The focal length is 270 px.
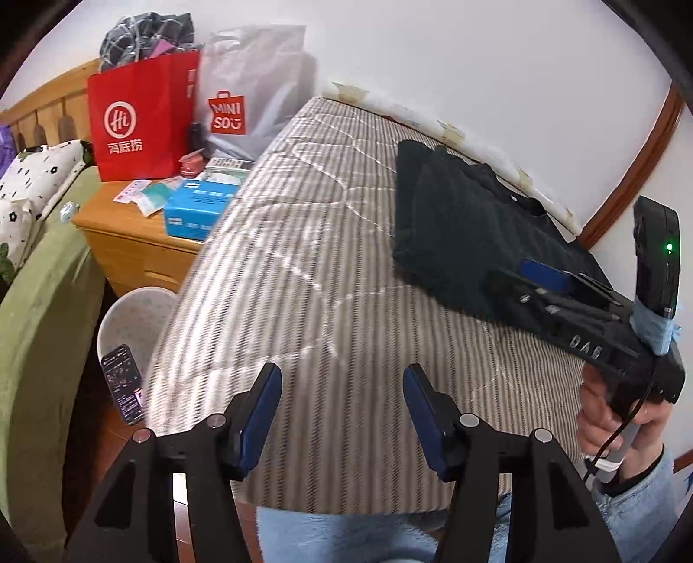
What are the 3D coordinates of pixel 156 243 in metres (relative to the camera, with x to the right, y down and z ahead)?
(-0.305, -0.092, 0.359)

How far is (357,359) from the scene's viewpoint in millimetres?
160

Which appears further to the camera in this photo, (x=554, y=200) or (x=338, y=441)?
(x=554, y=200)

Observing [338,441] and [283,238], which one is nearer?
[338,441]

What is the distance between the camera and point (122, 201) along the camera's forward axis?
0.357m

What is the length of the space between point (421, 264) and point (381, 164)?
189 mm

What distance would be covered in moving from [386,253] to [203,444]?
0.194 meters

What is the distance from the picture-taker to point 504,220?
0.315m

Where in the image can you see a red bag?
(139, 126)

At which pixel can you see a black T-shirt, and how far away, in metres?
(459,234), 0.237 metres

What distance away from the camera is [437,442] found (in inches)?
2.78

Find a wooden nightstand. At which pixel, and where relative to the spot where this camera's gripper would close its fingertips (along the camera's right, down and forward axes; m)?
(130, 243), offset (-0.366, -0.133, 0.223)

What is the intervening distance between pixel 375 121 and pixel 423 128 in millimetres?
123

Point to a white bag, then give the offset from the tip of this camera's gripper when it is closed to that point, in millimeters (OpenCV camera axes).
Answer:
(256,91), offset (-159, -426, 242)

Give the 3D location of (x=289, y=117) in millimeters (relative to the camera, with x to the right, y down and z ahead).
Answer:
(-104, -371, 446)

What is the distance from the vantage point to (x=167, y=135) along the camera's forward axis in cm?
34.0

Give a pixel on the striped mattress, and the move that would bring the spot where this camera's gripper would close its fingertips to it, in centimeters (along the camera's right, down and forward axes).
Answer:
(312, 277), offset (-1.9, -5.0, 5.2)

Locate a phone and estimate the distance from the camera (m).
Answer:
(124, 383), 0.332 m

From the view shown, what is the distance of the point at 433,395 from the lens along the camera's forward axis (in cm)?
8.9

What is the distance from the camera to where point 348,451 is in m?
0.127

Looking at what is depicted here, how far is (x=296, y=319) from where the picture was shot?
0.161 meters

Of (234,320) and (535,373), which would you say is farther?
(535,373)

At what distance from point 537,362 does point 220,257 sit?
11.70 inches
